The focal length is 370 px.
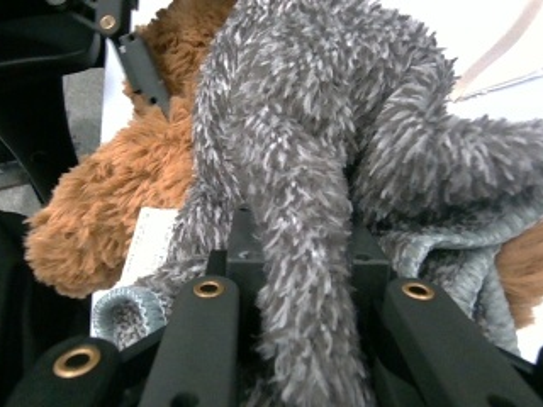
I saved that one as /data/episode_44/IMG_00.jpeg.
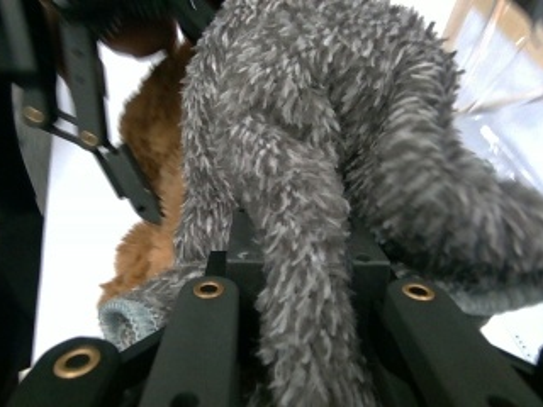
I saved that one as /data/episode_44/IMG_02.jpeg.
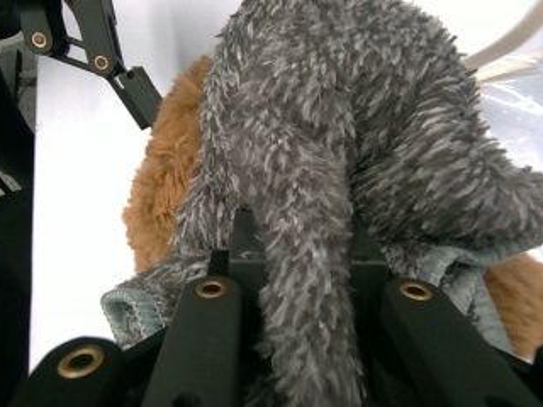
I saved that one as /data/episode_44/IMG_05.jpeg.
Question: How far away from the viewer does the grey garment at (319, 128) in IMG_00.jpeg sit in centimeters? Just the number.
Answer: 8.7

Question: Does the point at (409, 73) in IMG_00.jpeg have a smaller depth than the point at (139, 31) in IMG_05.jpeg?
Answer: yes

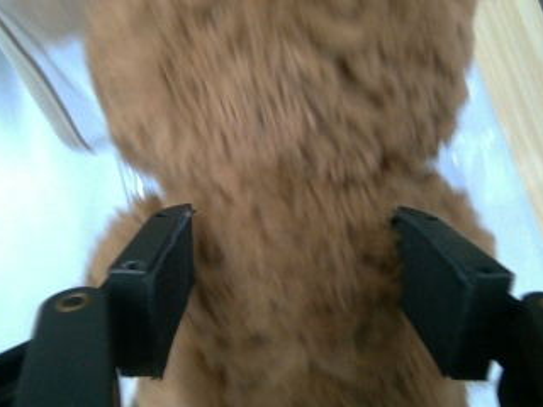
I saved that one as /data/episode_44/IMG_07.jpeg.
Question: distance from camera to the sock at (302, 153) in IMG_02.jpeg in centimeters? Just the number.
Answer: 8.4

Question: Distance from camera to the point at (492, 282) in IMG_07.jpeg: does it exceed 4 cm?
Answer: yes

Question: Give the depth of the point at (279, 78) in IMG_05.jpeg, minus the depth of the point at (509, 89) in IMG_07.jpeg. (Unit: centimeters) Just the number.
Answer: -21.3

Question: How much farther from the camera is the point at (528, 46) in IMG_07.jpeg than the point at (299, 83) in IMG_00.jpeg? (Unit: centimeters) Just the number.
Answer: 22.6

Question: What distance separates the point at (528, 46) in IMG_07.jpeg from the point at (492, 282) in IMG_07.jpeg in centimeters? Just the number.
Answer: 33.3

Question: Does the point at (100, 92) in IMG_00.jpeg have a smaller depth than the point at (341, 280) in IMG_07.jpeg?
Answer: no

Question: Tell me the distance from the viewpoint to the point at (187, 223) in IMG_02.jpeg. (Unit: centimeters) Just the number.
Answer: 11.4

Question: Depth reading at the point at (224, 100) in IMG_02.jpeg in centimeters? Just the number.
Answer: 9.4

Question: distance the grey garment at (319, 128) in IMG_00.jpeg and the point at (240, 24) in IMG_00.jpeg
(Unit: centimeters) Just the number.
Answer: 4.5

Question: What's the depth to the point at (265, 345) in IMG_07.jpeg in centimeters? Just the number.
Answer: 9.8

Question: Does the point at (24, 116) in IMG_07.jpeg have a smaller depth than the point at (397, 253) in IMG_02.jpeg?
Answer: no

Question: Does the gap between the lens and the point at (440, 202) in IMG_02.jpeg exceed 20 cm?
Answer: no

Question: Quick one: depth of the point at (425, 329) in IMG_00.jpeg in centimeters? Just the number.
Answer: 6.2

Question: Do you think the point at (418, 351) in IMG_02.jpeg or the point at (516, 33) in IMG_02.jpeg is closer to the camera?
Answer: point at (418, 351) in IMG_02.jpeg

